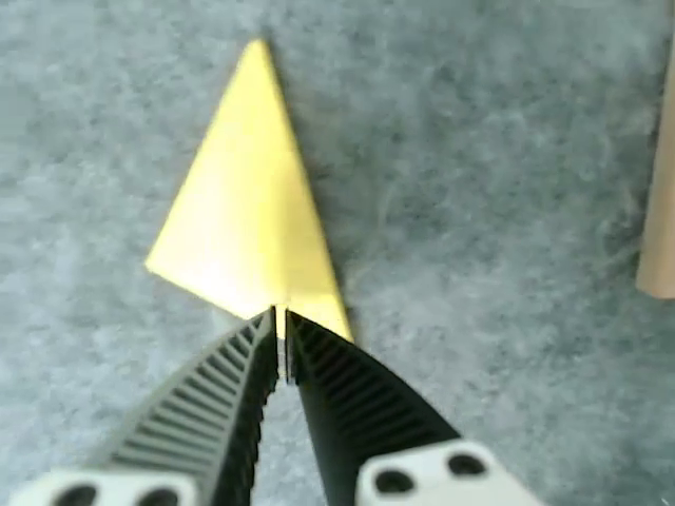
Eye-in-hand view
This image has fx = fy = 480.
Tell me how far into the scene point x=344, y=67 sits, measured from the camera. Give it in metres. 0.128
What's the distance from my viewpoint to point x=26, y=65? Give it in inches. 5.3
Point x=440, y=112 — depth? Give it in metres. 0.130
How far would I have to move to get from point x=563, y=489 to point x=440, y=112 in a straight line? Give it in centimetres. 13.6
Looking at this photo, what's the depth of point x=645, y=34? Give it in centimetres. 12.2
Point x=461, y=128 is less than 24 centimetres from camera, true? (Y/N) Y.
